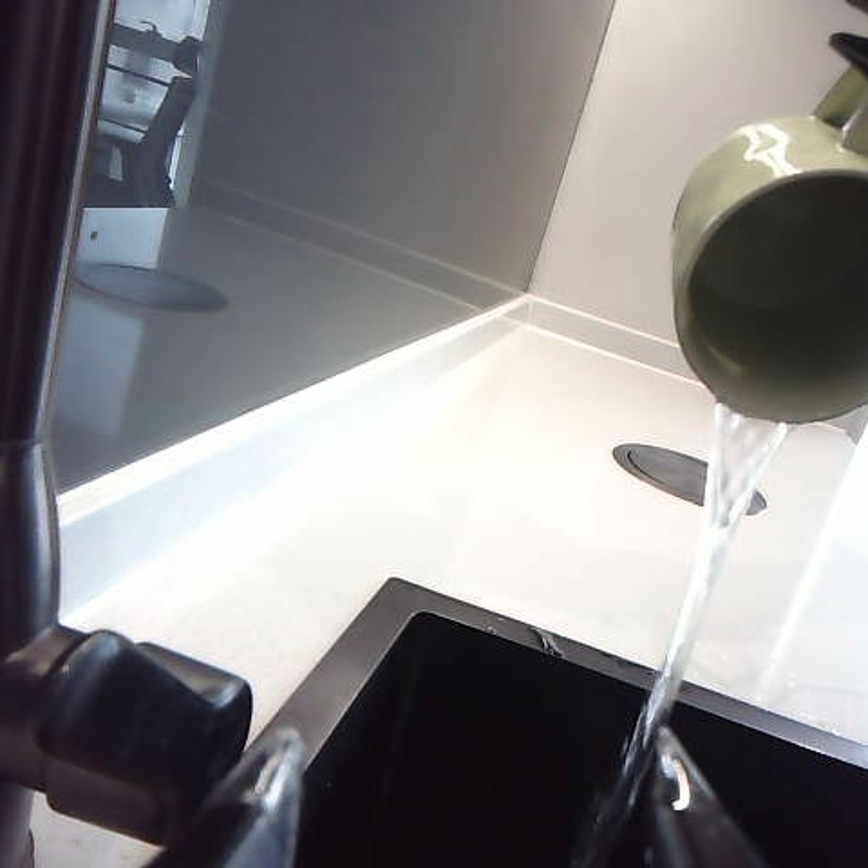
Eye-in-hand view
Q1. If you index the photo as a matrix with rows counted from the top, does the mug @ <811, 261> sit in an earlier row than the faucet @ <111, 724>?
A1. yes

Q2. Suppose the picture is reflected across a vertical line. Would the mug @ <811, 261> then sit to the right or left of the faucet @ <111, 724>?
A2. left

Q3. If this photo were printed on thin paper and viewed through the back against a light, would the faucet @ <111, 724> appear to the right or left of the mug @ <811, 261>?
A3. right

